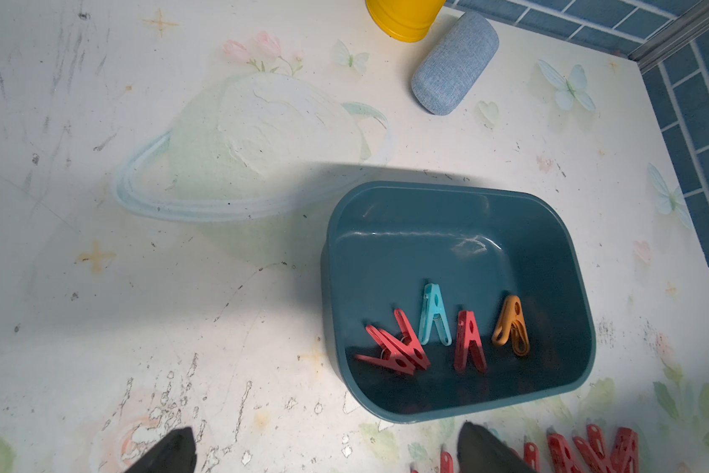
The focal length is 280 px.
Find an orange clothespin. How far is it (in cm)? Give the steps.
Pixel: (509, 327)
Edges: (493, 330), (524, 324)
Size in the image = sqrt((524 - 493)^2 + (330 - 324)^2) = 32 px
Physical size: about 3.3 cm
Depth = focal length * physical size / size in the image = 280 * 3.3 / 32 = 28.9 cm
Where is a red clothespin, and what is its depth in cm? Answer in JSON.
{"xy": [467, 343], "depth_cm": 27.3}
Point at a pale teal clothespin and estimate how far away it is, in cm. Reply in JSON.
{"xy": [434, 314], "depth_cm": 28.0}
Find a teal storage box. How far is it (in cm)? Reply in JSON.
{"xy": [479, 241], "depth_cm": 31.7}
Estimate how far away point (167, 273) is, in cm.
22.6
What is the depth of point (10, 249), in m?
0.200
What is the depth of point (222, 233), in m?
0.244
